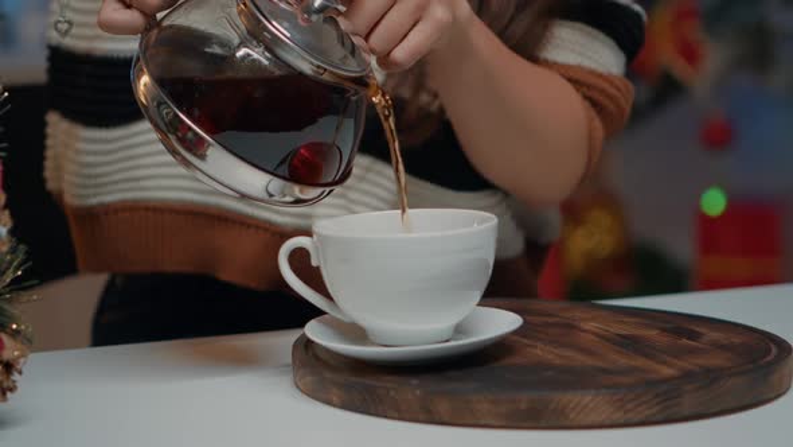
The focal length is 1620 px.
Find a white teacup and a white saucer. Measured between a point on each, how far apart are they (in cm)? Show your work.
White teacup: pixel (399, 271), depth ~ 97.3 cm
White saucer: pixel (460, 342), depth ~ 97.5 cm
Difference across the image ~ 5.6 cm
Depth difference = 97.5 - 97.3 = 0.2 cm
Straight-line distance = sqrt(difference across the image**2 + depth difference**2) = sqrt(5.6**2 + 0.2**2) = 5.6 cm
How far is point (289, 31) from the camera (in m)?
0.93
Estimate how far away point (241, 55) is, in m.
0.95
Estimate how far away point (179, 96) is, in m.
0.96
